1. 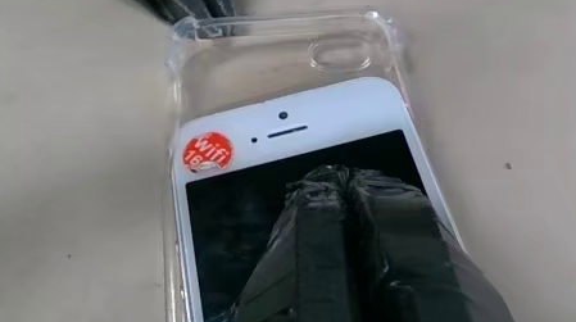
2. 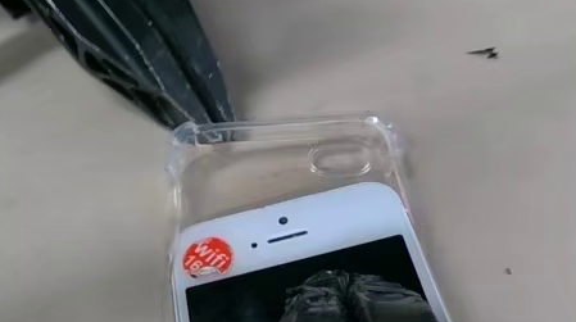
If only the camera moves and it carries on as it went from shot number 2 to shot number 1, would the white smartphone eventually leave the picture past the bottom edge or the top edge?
the top edge

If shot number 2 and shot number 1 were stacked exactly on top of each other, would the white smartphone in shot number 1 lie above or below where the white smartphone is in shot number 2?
above

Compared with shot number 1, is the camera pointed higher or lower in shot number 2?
higher

